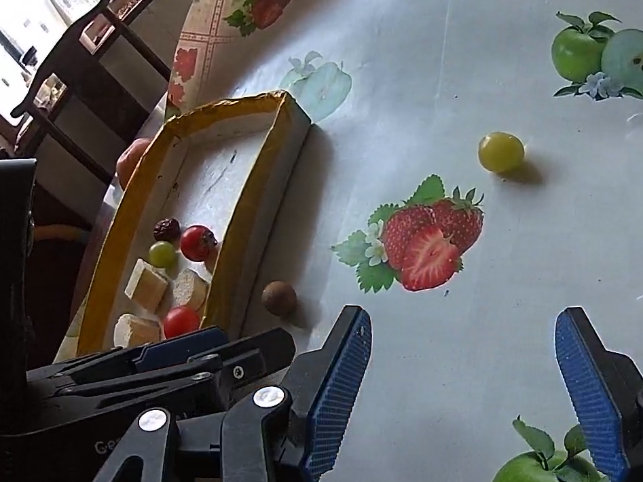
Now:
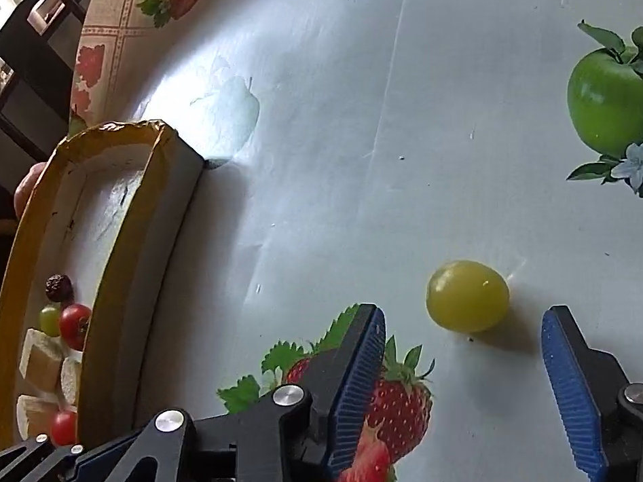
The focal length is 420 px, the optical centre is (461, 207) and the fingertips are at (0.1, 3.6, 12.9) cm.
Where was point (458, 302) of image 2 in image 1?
[496, 151]
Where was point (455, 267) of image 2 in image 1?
[493, 134]
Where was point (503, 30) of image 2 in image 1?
[511, 21]
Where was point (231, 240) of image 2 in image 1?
[340, 159]
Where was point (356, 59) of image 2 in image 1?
[418, 45]
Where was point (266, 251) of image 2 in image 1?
[369, 159]
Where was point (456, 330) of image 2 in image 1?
[495, 172]
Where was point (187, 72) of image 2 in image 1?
[280, 65]
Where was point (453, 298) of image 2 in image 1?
[493, 150]
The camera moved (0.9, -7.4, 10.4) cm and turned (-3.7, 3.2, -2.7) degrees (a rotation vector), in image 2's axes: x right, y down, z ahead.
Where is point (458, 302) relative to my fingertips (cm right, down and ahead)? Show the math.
In image 1: (496, 151)
Lens distortion: small
Without the rotation = (496, 151) rotated by (3.7, -3.2, 2.7) degrees = (476, 125)
Shift in y = 125 - 302 = -177 px
Pixels from centre = 125 - 207 = -82 px
Depth = (focal length * move down - pixels from centre * move ahead) / shift = (420 * (-7.4) - (-82) * 10.4) / (-177) = (-3108 - (-852.8)) / (-177) = -2255.2 / (-177) = 12.7 cm
Right of the camera = (x - centre x) * depth / focal length = (458 - 461) * 12.7 / 420 = -0.1 cm
Down from the camera = (y - centre y) * depth / focal length = (302 - 207) * 12.7 / 420 = 2.9 cm
Offset = (right, down, depth) - fingertips = (-0.1, 2.9, 12.7) - (0.1, 3.6, 12.9) = (-0.2, -0.7, -0.2) cm
Between the fingers? yes
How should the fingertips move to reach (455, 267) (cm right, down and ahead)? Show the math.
In image 1: (493, 134)
Lens distortion: small
Without the rotation = (493, 134) rotated by (3.7, -3.2, 2.7) degrees = (474, 107)
Shift in y = 107 - 267 = -160 px
Pixels from centre = 107 - 207 = -100 px
Depth = (focal length * move down - pixels from centre * move ahead) / shift = (420 * (-7.4) - (-100) * 10.4) / (-160) = (-3108 - (-1040)) / (-160) = -2068 / (-160) = 12.9 cm
Right of the camera = (x - centre x) * depth / focal length = (455 - 461) * 12.9 / 420 = -0.2 cm
Down from the camera = (y - centre y) * depth / focal length = (267 - 207) * 12.9 / 420 = 1.8 cm
Offset = (right, down, depth) - fingertips = (-0.2, 1.8, 12.9) - (0.1, 3.6, 12.9) = (-0.3, -1.8, 0.0) cm
Between the fingers? maybe
